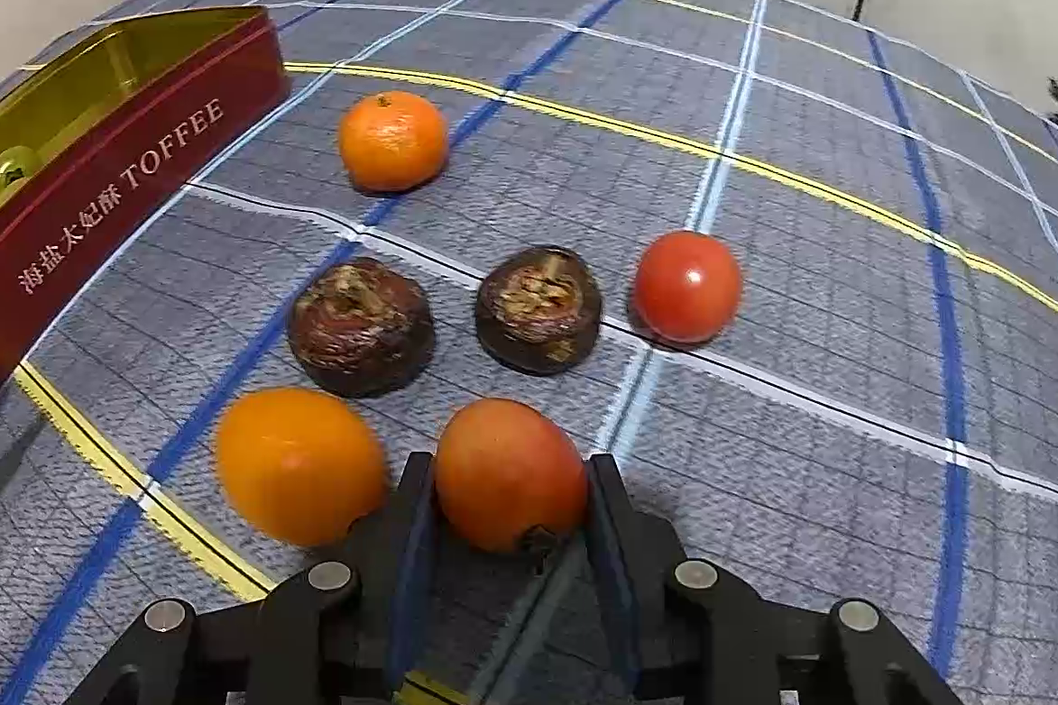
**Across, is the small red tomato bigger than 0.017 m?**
Yes

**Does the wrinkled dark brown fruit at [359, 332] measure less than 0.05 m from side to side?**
Yes

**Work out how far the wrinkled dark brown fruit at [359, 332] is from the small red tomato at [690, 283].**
A straight line from the wrinkled dark brown fruit at [359, 332] to the small red tomato at [690, 283] would be 0.085 m long.

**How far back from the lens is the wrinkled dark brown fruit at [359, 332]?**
From the lens, the wrinkled dark brown fruit at [359, 332] is about 0.133 m away.

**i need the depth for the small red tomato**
Seen from the camera, the small red tomato lies at a depth of 0.138 m.

